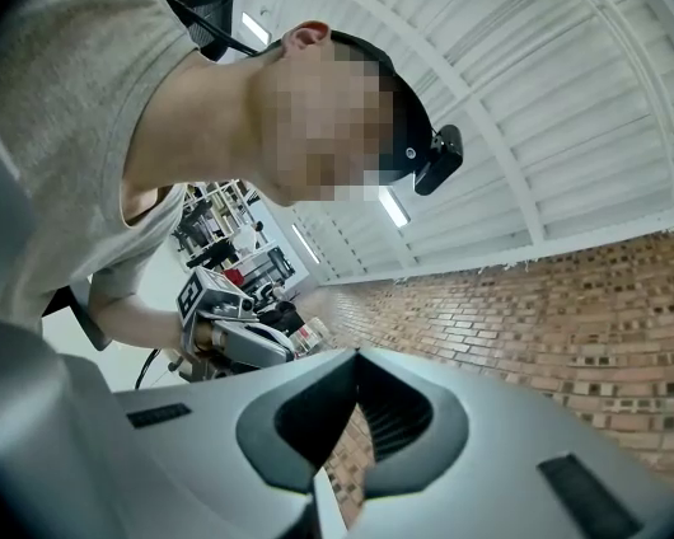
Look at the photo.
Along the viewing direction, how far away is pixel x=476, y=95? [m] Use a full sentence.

Along the camera's viewing axis, pixel x=476, y=95 is 0.93 m out.

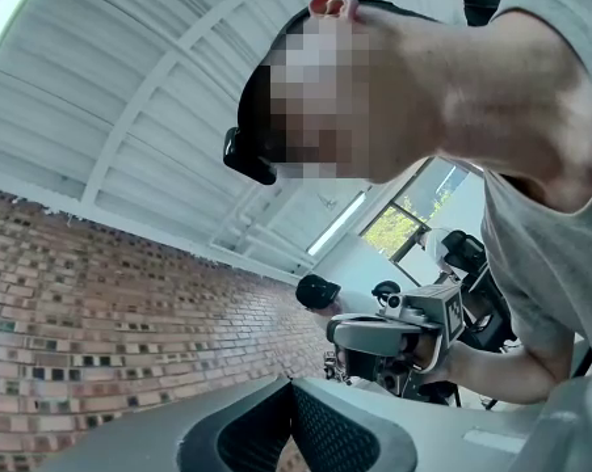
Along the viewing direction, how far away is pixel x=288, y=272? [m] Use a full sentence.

Along the camera's viewing axis, pixel x=288, y=272 is 3.28 m out.

